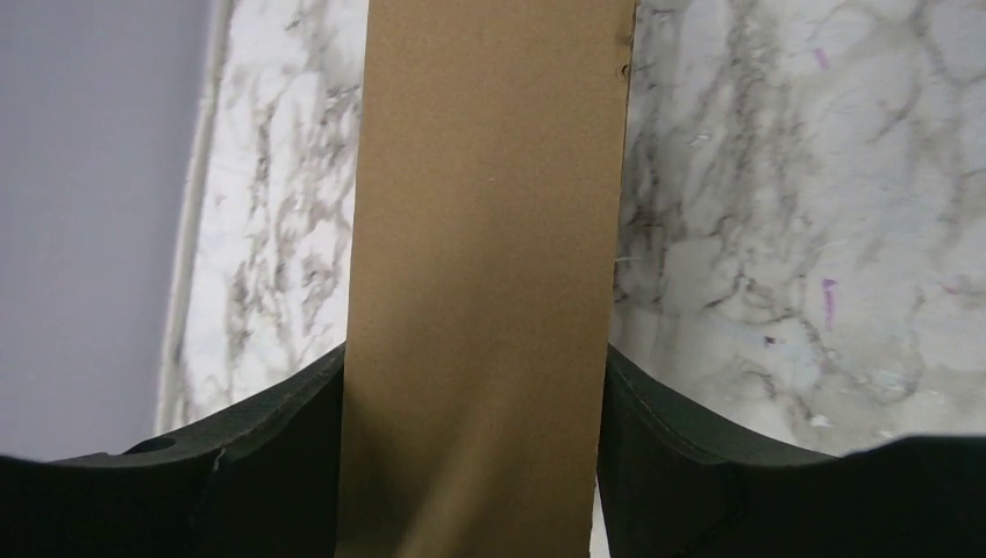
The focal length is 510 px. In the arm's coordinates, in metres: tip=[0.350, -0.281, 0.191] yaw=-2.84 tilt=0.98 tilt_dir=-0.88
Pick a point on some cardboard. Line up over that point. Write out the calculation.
Cardboard: pixel (491, 140)
Spot straight below the gripper: (473, 348)
Offset right in the image ≈ 0.024 m
Offset up in the image ≈ 0.051 m
Image right, in the arm's axes = (cos(yaw), sin(yaw)) = (cos(-2.84), sin(-2.84)) = (-0.955, -0.297)
Image up, in the arm's axes = (-sin(yaw), cos(yaw)) = (0.297, -0.955)
Move = offset right · image right + offset up · image up = 0.024 · (-0.955, -0.297) + 0.051 · (0.297, -0.955) = (-0.008, -0.056) m
Target = tip + move = (0.350, -0.281) + (-0.008, -0.056) = (0.342, -0.337) m
Length of the move = √((-0.008)² + (-0.056)²) = 0.057 m
Already lined up (within 0.02 m)? 0.057 ≥ 0.02, so no
